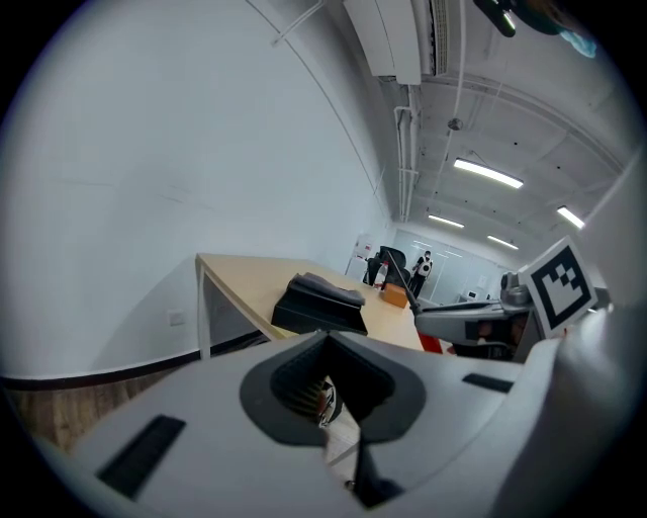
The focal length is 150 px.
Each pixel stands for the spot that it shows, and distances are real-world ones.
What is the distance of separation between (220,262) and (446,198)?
5.176 m

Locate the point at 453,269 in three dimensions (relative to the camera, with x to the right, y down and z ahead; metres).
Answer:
(4.157, 0.328, 4.079)

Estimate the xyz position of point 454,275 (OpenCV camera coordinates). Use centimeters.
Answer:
(418.2, 52.4, 404.9)

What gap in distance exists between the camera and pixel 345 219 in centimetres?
187.1

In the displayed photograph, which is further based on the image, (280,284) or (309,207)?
(309,207)

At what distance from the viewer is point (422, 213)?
15.207 ft

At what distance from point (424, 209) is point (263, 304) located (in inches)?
224.91

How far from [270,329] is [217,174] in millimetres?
707

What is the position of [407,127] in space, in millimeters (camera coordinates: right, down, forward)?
(1104, -1751, 1504)

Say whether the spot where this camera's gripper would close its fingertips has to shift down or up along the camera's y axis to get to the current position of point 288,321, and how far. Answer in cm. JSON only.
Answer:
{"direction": "down", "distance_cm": 9.7}

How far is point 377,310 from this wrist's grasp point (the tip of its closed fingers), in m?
0.651

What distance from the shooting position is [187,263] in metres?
0.583

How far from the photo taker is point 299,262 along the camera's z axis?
1.200 metres

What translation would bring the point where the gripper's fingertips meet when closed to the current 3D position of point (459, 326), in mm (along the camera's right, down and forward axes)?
(122, 11, 2)

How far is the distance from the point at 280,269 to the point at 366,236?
1.960 m

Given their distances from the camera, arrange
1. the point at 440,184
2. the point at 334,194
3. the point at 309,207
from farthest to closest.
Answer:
the point at 440,184 > the point at 334,194 > the point at 309,207

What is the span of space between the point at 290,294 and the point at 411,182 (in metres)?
3.276

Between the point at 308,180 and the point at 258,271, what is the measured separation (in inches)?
31.73

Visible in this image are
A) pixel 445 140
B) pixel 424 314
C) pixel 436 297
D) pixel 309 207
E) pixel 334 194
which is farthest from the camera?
pixel 436 297

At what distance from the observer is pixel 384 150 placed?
2.268m

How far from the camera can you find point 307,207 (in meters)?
1.204

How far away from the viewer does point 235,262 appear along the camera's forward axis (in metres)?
0.680

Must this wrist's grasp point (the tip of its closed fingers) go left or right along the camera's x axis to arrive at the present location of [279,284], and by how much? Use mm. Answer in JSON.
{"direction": "left", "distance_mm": 195}

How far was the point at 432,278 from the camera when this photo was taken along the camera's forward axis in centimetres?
444.2

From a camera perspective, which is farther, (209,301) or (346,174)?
(346,174)

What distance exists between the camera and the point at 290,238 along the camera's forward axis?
115.6cm

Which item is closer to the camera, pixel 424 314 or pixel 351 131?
pixel 424 314
